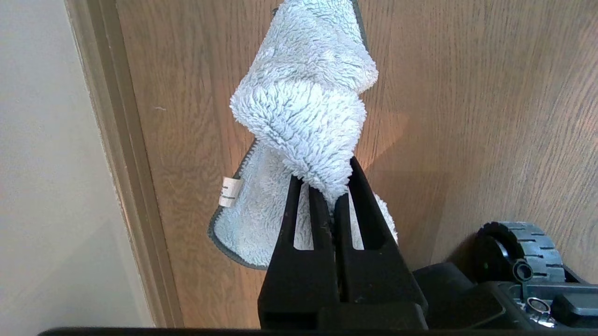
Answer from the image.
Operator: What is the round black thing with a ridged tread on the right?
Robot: It looks like a wheel.
Operator: Length of the straight line joining point (181, 37) and the wheel at (518, 247)?
Robot: Roughly 57.0 cm.
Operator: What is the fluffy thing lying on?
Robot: On the wooden floor.
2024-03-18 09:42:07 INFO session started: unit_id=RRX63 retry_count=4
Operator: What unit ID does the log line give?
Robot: RRX63
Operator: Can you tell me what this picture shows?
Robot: A black gripper is pinching a fluffy, pale grey-blue cloth above a wood-look floor, with a pale wall along the left and a black wheel at the lower right.
